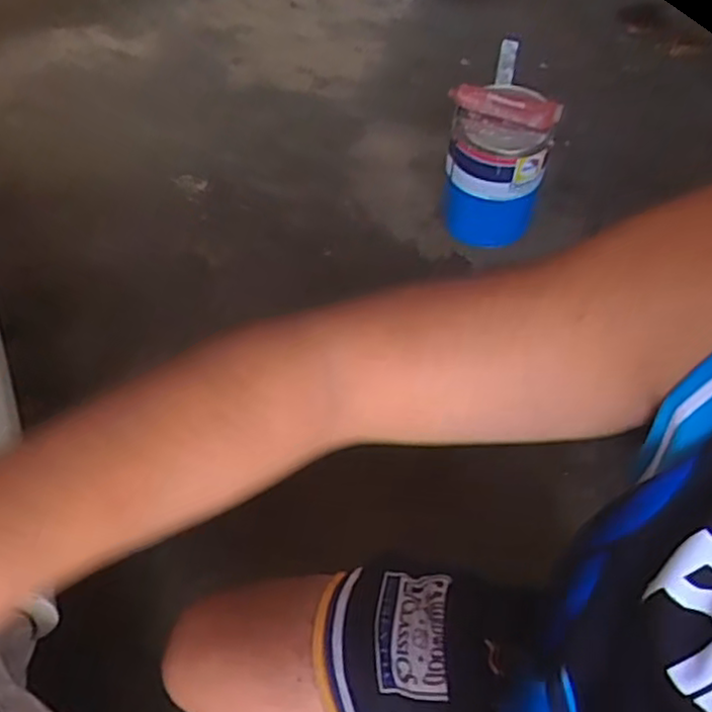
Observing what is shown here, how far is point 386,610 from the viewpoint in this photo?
601 mm

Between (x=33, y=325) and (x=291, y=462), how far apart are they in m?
0.960

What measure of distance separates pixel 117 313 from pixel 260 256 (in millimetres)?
265

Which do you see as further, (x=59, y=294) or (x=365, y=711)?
(x=59, y=294)

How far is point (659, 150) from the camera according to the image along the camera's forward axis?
47.89 inches

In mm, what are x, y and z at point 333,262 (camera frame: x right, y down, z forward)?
(-39, -162, 1217)

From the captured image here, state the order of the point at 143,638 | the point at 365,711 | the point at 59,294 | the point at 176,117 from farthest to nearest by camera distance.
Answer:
1. the point at 176,117
2. the point at 59,294
3. the point at 143,638
4. the point at 365,711

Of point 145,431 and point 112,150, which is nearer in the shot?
point 145,431

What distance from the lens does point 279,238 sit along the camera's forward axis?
1.248m

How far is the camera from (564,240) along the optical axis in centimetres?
116.9

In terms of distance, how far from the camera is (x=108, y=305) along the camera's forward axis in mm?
1208

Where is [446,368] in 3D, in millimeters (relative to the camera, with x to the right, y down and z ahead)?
(41, 6, 319)

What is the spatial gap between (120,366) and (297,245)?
0.374m

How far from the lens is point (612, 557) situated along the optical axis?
11.95 inches

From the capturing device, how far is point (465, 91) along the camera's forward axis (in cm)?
101.8

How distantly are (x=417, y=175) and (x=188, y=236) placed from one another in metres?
0.415

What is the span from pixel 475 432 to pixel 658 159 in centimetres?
105.5

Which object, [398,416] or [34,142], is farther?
[34,142]

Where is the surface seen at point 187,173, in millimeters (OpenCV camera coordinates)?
(-318, -344, 1323)

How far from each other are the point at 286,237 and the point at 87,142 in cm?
49.1

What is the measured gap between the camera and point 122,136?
1486 millimetres

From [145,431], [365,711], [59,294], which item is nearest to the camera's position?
[145,431]

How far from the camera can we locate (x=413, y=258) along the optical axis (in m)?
1.214
